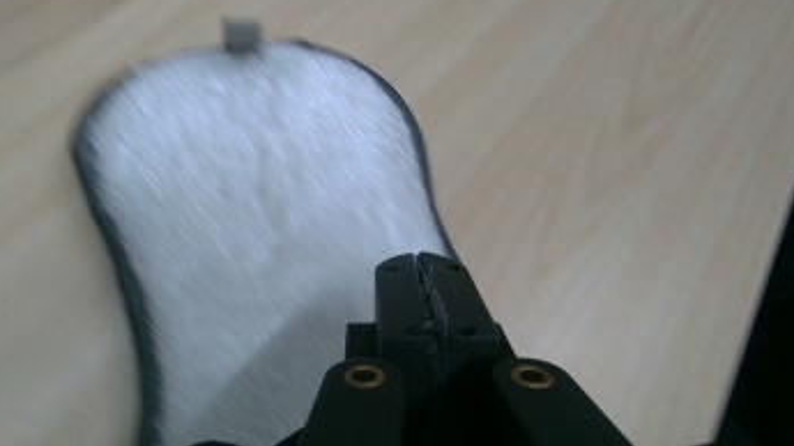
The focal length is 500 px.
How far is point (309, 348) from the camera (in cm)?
12.1
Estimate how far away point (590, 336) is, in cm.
15.8
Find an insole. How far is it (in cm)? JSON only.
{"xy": [252, 159], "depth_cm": 15.0}
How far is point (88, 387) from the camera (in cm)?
12.2
